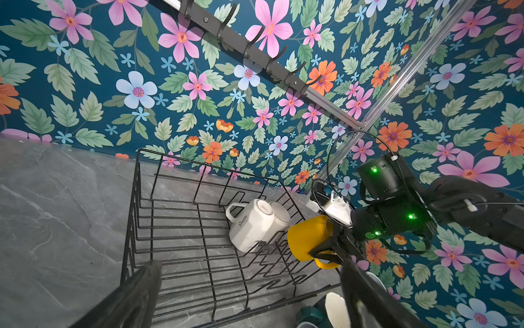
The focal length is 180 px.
remaining stroke from the fingertips to the yellow mug (m)	0.237
claw tip to the dish rack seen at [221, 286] distance (m)	0.357
the yellow mug L-R distance from jaws (m; positive means right)	0.134
